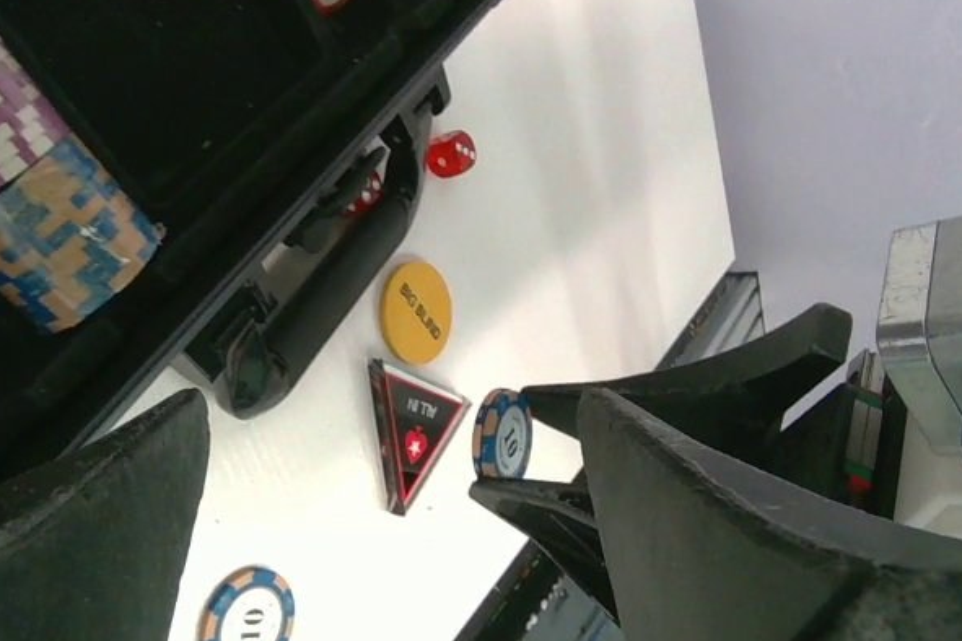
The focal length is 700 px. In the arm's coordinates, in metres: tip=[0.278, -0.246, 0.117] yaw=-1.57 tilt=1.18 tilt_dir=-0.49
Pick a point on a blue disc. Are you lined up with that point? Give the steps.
Blue disc: at (251, 607)
Spot straight below the gripper: (139, 392)
Error right in the image ≈ 0.047 m
Error up in the image ≈ -0.079 m
Image right, in the arm's axes = (cos(yaw), sin(yaw)) = (cos(-1.57), sin(-1.57)) = (0.001, -1.000)
Image up, in the arm's axes = (-sin(yaw), cos(yaw)) = (1.000, 0.001)
Move = error right × image right + error up × image up = 0.047 × (0.001, -1.000) + (-0.079) × (1.000, 0.001) = (-0.079, -0.047) m
New position = tip + move = (0.278, -0.246) + (-0.079, -0.047) = (0.199, -0.293) m
Length of the move = √((-0.079)² + (-0.047)²) = 0.092 m
Lined up (within 0.02 m)? 0.092 ≥ 0.02, so no
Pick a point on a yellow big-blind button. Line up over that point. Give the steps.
Yellow big-blind button: at (414, 311)
Spot straight below the gripper: (139, 392)
Error right in the image ≈ 0.134 m
Error up in the image ≈ 0.033 m
Image right, in the arm's axes = (cos(yaw), sin(yaw)) = (cos(-1.57), sin(-1.57)) = (0.001, -1.000)
Image up, in the arm's axes = (-sin(yaw), cos(yaw)) = (1.000, 0.001)
Move = error right × image right + error up × image up = 0.134 × (0.001, -1.000) + 0.033 × (1.000, 0.001) = (0.033, -0.134) m
New position = tip + move = (0.278, -0.246) + (0.033, -0.134) = (0.311, -0.380) m
Length of the move = √(0.033² + (-0.134)²) = 0.138 m
Lined up before the move (within 0.02 m)? 0.138 ≥ 0.02, so no
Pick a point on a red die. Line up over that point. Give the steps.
Red die: at (451, 153)
Spot straight below the gripper: (139, 392)
Error right in the image ≈ 0.146 m
Error up in the image ≈ 0.107 m
Image right, in the arm's axes = (cos(yaw), sin(yaw)) = (cos(-1.57), sin(-1.57)) = (0.001, -1.000)
Image up, in the arm's axes = (-sin(yaw), cos(yaw)) = (1.000, 0.001)
Move = error right × image right + error up × image up = 0.146 × (0.001, -1.000) + 0.107 × (1.000, 0.001) = (0.107, -0.146) m
New position = tip + move = (0.278, -0.246) + (0.107, -0.146) = (0.385, -0.392) m
Length of the move = √(0.107² + (-0.146)²) = 0.181 m
Lined up before the move (within 0.02 m)? 0.181 ≥ 0.02, so no
